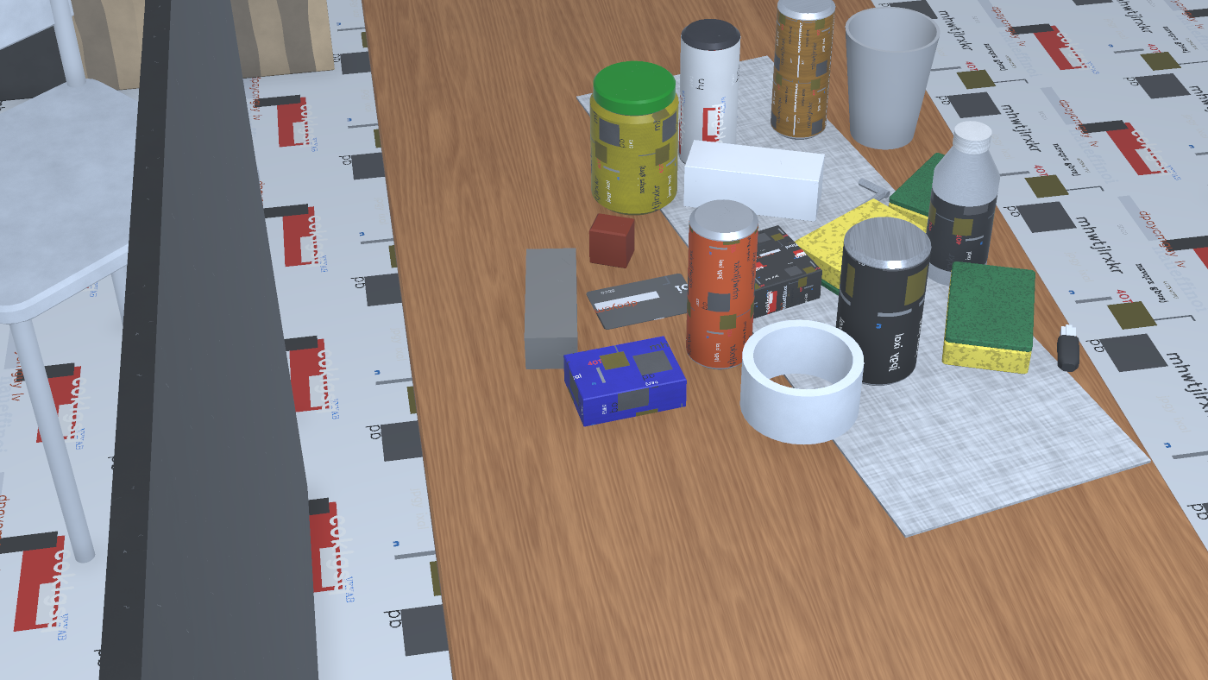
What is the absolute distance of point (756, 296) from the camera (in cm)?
144.5

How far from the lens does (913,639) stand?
1189 mm

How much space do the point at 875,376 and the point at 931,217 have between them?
0.171 metres

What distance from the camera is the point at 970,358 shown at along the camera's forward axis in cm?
140.0

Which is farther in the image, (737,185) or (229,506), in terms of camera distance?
(737,185)

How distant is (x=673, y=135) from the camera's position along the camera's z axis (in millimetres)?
1543

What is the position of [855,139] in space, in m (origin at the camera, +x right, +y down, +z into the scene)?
(0.239, -0.191, 1.676)

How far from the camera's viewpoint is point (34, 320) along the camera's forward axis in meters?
2.936

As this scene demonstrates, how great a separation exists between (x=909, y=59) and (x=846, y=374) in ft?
1.209

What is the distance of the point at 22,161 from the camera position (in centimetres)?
247.0

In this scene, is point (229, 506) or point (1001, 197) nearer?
point (229, 506)

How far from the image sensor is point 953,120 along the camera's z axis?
3.398 metres

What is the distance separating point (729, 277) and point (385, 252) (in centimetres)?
179.5

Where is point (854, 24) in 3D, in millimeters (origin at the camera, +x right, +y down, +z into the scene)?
(234, -294, 1641)

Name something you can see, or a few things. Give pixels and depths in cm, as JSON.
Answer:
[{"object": "block", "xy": [755, 179], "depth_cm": 155.4}]

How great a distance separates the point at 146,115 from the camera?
1.241 m

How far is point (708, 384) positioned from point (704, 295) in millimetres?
77

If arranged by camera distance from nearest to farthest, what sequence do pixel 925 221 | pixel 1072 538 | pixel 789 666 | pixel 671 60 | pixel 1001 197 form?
pixel 789 666 → pixel 1072 538 → pixel 925 221 → pixel 671 60 → pixel 1001 197
